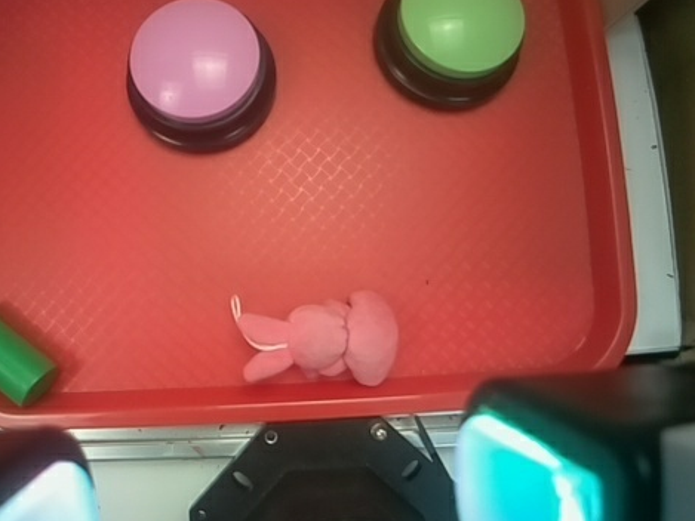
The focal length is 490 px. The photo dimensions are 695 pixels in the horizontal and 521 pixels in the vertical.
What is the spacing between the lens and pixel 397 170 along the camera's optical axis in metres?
0.296

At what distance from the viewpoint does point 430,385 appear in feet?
0.913

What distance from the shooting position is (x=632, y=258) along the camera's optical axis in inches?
11.80

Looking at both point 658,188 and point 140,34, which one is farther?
point 658,188

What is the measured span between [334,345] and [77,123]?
7.90 inches

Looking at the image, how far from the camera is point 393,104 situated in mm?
300

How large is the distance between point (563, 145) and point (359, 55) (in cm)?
13.6

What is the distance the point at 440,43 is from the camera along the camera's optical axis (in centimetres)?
26.7

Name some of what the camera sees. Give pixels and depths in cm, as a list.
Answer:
- small green cylinder (0,355): 23.3 cm
- pink-topped button (199,70): 24.8 cm
- green button (458,28): 26.8 cm
- pink plush toy (331,338): 24.9 cm
- red tray (98,200): 27.3 cm

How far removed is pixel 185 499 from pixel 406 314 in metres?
0.169

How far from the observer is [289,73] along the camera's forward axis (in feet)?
0.961

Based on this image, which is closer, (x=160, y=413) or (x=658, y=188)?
(x=160, y=413)

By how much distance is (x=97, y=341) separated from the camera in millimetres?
265

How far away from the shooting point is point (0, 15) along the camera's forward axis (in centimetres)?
27.3

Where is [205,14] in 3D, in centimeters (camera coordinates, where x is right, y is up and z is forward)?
(-7.4, 13.1, 25.2)

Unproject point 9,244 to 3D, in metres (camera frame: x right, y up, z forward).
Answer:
(-0.199, 0.010, 0.264)

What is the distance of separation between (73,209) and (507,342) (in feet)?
0.878
